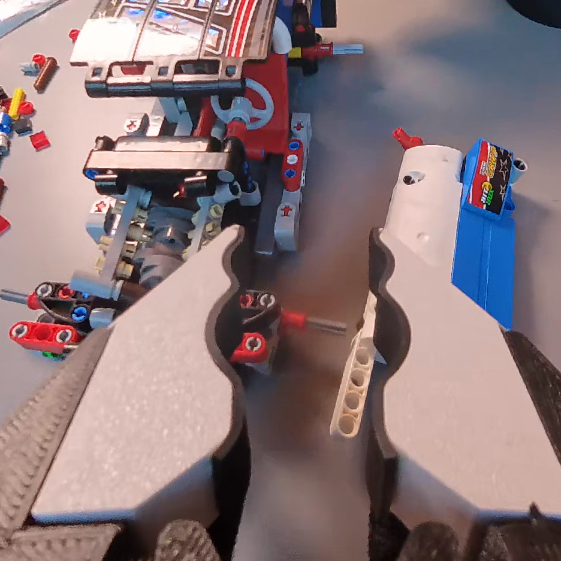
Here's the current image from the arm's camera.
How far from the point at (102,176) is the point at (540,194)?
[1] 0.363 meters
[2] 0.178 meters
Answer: [2]
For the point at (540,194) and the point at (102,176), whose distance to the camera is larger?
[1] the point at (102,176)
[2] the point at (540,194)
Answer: [2]
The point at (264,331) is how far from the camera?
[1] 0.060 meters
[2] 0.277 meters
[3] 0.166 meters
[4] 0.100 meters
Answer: [3]
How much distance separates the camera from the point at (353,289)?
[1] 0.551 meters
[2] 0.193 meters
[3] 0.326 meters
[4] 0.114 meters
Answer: [2]
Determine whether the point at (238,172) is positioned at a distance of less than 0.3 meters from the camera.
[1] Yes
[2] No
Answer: [1]
